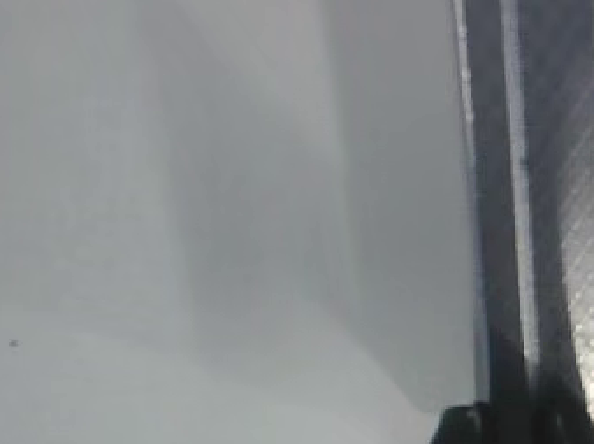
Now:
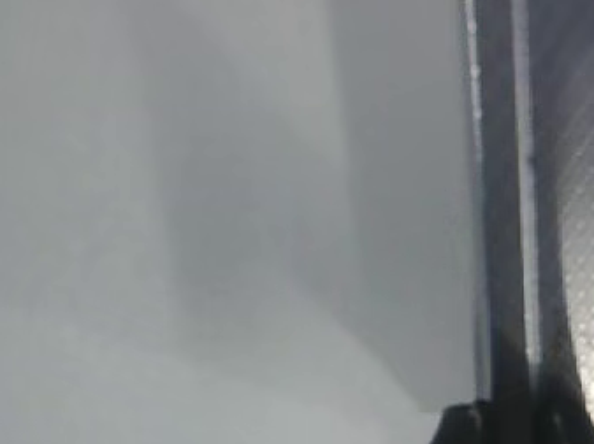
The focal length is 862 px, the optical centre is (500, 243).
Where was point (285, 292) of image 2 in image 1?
[300, 297]
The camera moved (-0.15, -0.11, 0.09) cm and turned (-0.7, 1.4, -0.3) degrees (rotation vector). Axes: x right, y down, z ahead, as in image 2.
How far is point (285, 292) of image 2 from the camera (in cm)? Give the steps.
Same point in image 1: (300, 297)
Lens distortion: small
Corrected for the turn = (300, 297) rotated by (0.7, -1.4, 0.3) degrees = (278, 286)
Disparity in x = 278 - 285 = -7 px, too small to triangulate
Estimated depth: about 14.7 cm
